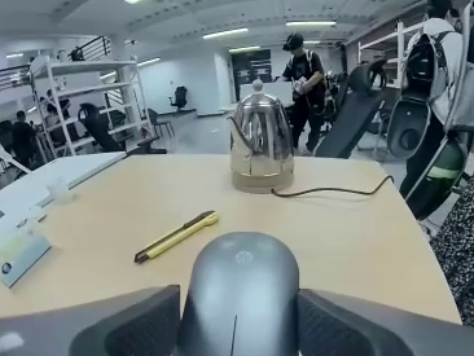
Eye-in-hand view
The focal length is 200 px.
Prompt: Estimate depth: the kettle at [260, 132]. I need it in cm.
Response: 39.8

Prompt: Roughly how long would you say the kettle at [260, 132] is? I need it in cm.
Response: 24.9

